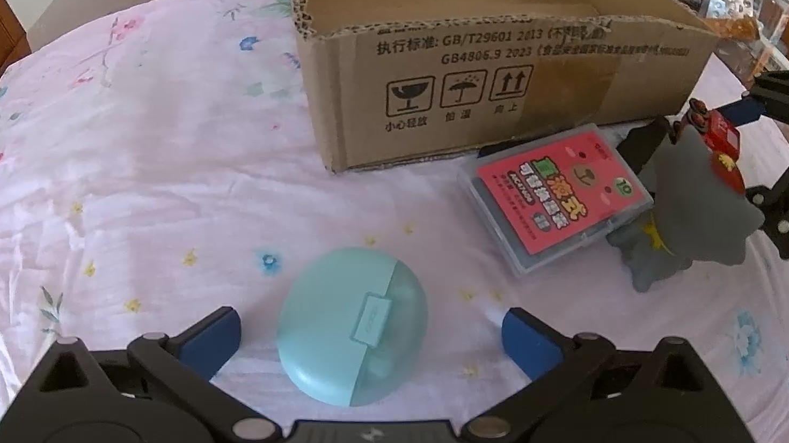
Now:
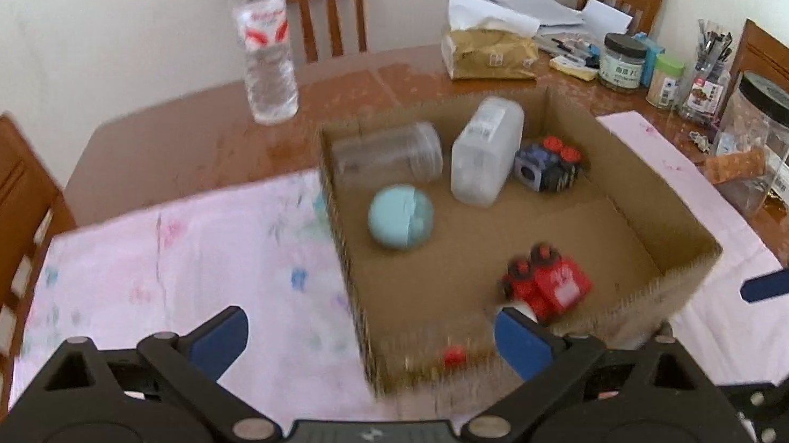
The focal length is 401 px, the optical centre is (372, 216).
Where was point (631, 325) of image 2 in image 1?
[622, 81]
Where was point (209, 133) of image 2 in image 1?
out of view
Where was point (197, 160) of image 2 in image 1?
out of view
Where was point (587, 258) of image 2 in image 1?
hidden
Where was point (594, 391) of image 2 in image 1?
on the gripper
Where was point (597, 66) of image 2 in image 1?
out of view
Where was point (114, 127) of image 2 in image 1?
out of view
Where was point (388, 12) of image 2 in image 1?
out of view
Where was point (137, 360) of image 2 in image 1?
on the gripper
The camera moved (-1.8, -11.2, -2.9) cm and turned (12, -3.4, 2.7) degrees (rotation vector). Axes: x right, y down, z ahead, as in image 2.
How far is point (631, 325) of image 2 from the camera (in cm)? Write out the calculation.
Same point in image 1: (622, 81)
Lens distortion: too large to triangulate
Estimated depth ≈ 20.7 cm
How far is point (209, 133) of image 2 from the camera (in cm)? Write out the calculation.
Same point in image 1: out of view, so can't triangulate
Estimated depth ≈ 48.6 cm
